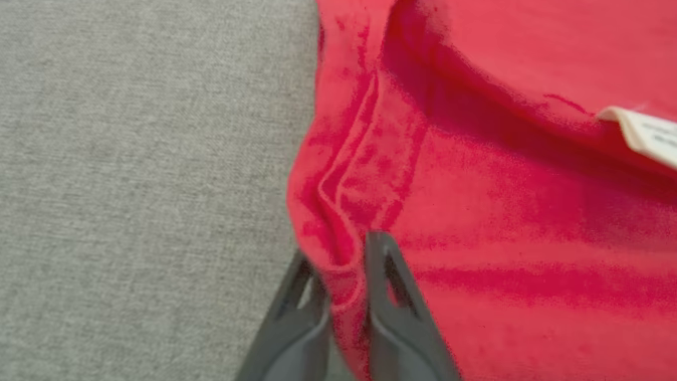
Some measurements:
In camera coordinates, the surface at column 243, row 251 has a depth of 133mm.
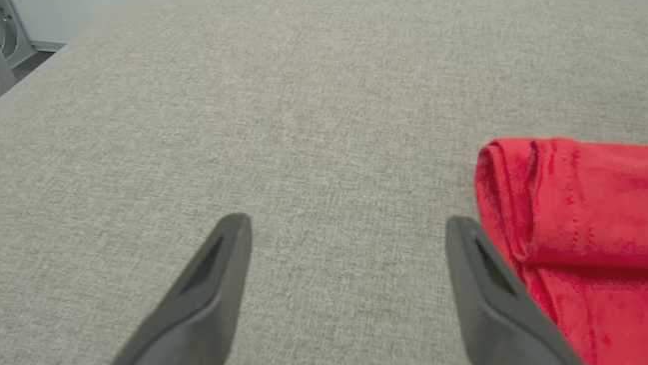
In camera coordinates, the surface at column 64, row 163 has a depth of 232mm.
